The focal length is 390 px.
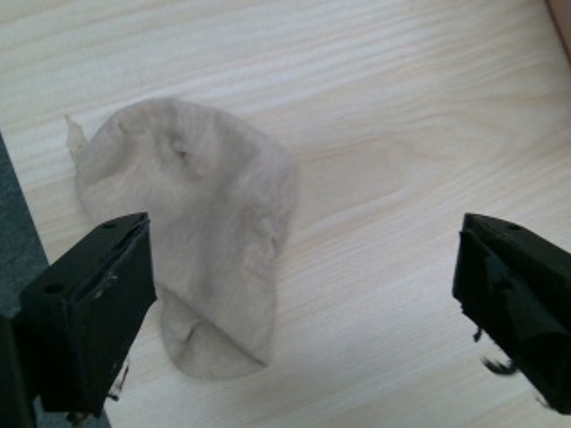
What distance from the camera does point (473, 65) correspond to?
0.695 feet

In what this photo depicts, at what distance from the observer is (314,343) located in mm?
192

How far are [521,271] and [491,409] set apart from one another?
16.7 centimetres

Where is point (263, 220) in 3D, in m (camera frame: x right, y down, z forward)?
(-0.011, 0.003, 0.186)

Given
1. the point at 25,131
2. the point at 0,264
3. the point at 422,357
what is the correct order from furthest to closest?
1. the point at 0,264
2. the point at 422,357
3. the point at 25,131

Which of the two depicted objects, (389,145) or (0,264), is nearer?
(389,145)

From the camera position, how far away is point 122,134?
180mm

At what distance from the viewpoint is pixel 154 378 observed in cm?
18.0

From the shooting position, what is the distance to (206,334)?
18.2 centimetres

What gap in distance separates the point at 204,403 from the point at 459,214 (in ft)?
0.526

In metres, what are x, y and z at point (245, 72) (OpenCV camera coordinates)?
(-0.020, -0.071, 0.192)

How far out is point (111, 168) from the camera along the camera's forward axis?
0.179m

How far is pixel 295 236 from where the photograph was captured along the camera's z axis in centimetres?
19.4

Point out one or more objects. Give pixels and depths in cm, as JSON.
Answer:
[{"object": "sock", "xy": [197, 222], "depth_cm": 18.5}]

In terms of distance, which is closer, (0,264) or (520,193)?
(520,193)

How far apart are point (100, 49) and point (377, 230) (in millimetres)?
162

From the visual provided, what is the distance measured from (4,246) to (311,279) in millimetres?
799

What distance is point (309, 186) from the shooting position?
0.640 feet
